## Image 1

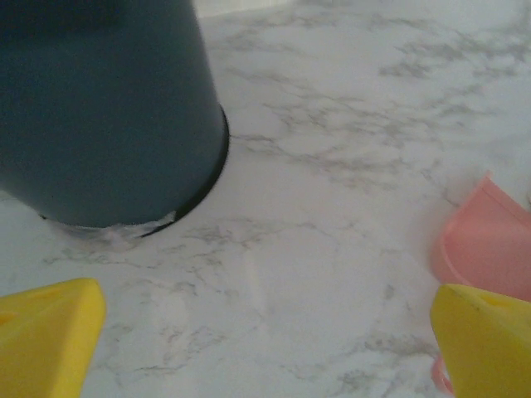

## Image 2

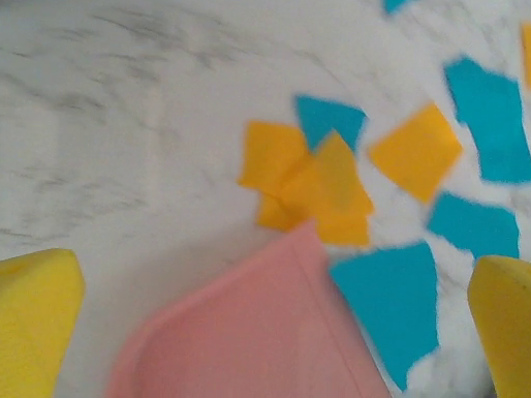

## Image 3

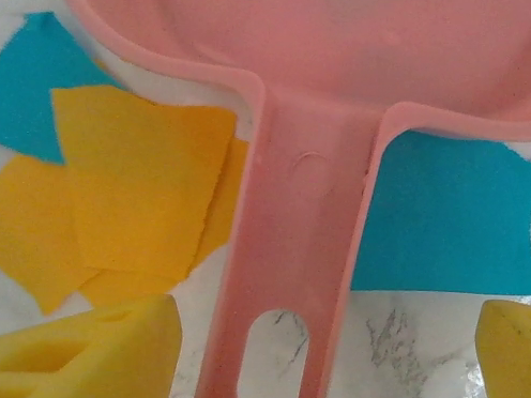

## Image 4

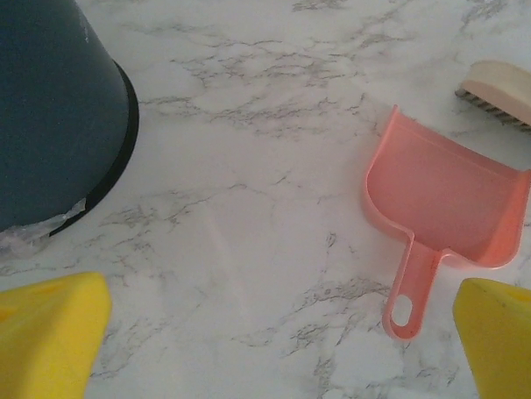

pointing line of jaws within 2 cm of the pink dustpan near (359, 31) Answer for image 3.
No.

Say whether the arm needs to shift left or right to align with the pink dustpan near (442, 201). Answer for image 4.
Right.

